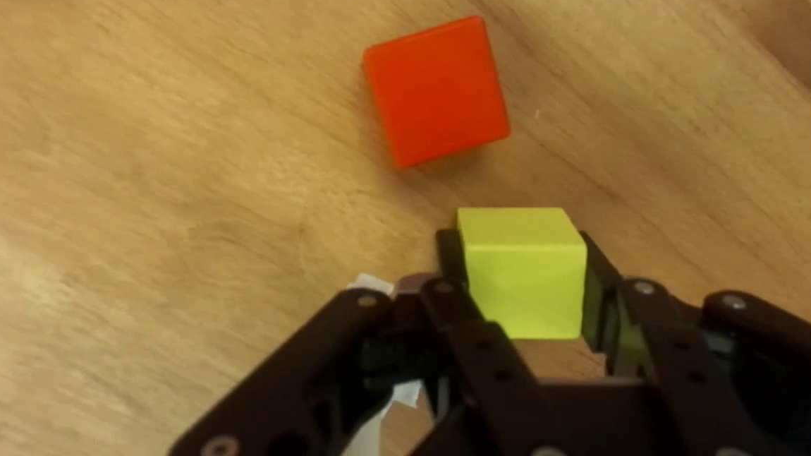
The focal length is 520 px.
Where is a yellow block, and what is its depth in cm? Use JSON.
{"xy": [527, 293], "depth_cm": 14.8}
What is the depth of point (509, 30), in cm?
16.1
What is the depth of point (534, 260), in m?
0.146
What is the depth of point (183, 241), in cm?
16.4
